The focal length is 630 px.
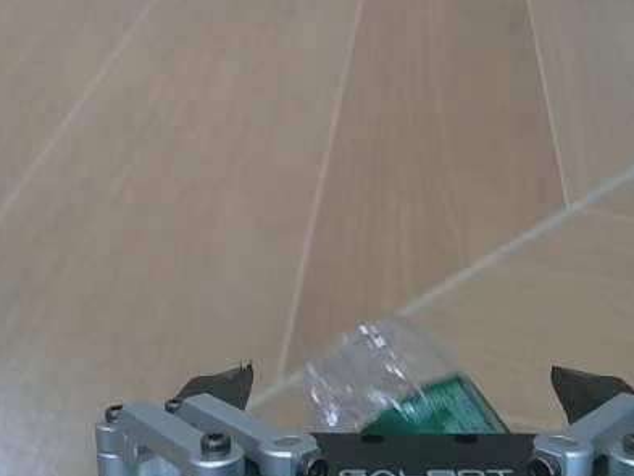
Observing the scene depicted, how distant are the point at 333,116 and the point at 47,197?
0.162 m

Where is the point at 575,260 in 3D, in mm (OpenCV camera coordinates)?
(136, 12, 321)

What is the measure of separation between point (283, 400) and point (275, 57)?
9.56 inches

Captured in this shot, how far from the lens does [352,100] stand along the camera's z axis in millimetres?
392

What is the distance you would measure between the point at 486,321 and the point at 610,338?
0.202ft

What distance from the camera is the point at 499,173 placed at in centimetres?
36.2

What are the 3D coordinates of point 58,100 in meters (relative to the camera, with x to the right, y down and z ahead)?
(-0.142, -0.076, 0.360)

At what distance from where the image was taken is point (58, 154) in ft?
1.090

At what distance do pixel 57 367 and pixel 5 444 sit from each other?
3.3 cm

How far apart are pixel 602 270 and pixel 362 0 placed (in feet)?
0.917

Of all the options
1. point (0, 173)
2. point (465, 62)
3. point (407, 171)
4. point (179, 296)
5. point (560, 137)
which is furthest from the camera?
point (465, 62)

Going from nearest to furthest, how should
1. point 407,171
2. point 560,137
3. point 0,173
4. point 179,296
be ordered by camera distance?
point 179,296 → point 0,173 → point 407,171 → point 560,137

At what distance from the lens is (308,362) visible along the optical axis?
266 millimetres

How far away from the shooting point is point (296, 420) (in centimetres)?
24.9

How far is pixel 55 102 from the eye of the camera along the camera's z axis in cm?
35.9

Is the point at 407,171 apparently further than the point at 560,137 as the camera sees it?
No

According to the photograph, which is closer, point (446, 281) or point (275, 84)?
point (446, 281)

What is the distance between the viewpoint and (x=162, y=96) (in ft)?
1.224

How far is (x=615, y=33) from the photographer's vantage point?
49.6 cm

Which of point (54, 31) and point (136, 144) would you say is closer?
point (136, 144)

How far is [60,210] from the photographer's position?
0.308 metres

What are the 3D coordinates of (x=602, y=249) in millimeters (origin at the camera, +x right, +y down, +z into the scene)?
(154, 6, 329)

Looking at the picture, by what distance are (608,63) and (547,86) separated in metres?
0.073
